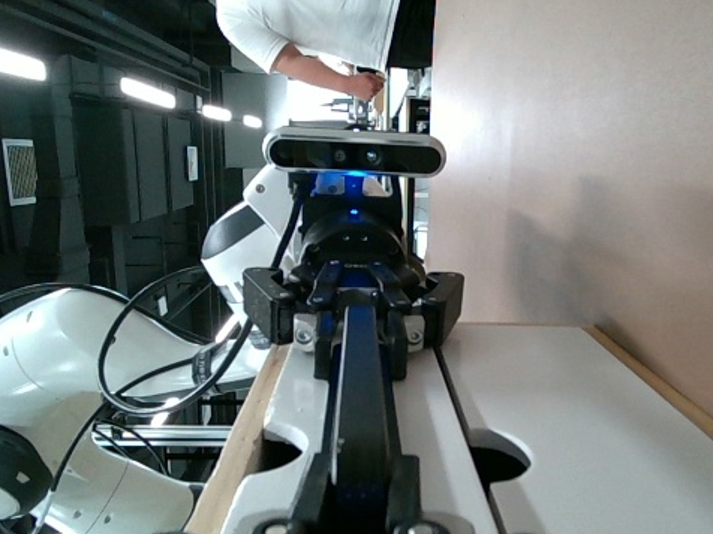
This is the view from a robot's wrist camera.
Prompt: Depth to the handle seen at (357, 383), please.
Response: 18cm.

Prompt: Along the optical axis, what's the offset from pixel (700, 172) to pixel (568, 47)?
Response: 18cm.

Prompt: does the camera sit more than 11cm from pixel (709, 154)
Response: Yes.

Prompt: pixel (513, 69) or pixel (349, 71) nearer to camera
Response: Pixel (513, 69).

Prompt: distance from camera to pixel (93, 322)?
Response: 54cm.

Prompt: Checking: how far is pixel (93, 322) from pixel (513, 69)?
Response: 48cm.

